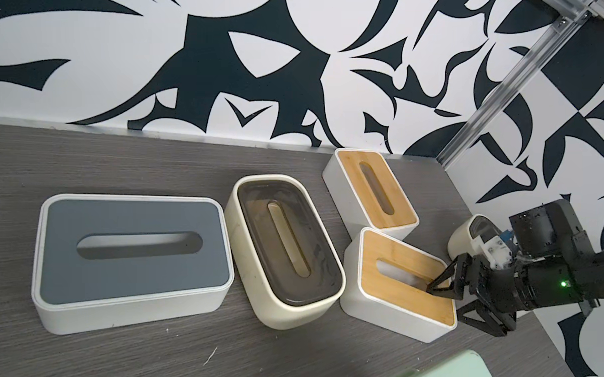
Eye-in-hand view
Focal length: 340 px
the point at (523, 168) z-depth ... 785 mm
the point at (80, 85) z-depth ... 502 mm
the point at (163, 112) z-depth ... 572 mm
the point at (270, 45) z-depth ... 553 mm
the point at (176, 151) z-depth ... 568 mm
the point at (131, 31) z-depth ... 474 mm
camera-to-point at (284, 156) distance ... 663 mm
